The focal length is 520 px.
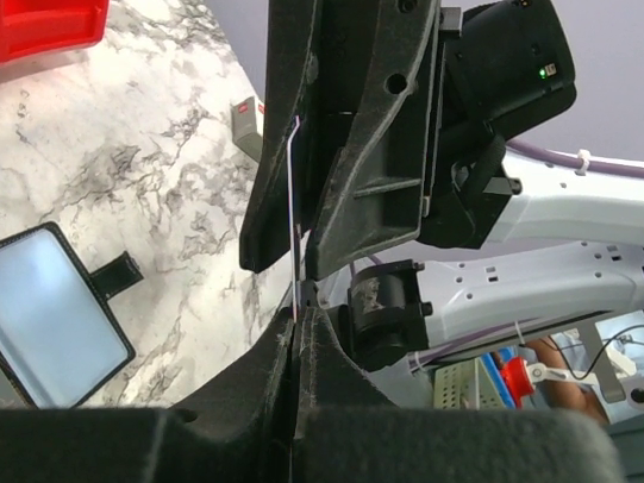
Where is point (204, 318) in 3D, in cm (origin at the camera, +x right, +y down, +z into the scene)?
(-9.9, 6.4, 43.2)

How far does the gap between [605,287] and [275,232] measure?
0.364 metres

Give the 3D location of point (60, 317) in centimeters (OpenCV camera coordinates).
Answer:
(-15.4, 4.5, 30.2)

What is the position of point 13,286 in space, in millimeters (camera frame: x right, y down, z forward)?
(-171, 25, 284)

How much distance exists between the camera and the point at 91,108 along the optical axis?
1.317 feet

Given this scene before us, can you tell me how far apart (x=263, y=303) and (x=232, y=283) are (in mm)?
50

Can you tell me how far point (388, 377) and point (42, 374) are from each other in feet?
1.759

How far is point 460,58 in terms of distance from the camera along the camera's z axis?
0.275 m

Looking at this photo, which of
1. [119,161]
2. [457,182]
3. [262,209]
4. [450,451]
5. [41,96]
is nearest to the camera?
[450,451]

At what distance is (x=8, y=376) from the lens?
0.858 feet

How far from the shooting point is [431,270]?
482mm

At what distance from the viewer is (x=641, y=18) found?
1.975ft

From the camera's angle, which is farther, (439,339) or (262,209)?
(439,339)

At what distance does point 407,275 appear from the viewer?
0.483 metres

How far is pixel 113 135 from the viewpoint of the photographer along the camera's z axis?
16.31 inches

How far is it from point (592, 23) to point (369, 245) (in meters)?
0.576

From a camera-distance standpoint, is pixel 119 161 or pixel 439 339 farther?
pixel 439 339

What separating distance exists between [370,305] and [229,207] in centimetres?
17.8

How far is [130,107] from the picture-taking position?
446 mm

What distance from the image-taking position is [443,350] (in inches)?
32.19

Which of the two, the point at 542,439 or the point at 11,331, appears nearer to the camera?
the point at 542,439

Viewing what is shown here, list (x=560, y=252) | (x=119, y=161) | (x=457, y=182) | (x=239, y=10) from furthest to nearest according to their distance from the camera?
(x=239, y=10), (x=560, y=252), (x=119, y=161), (x=457, y=182)
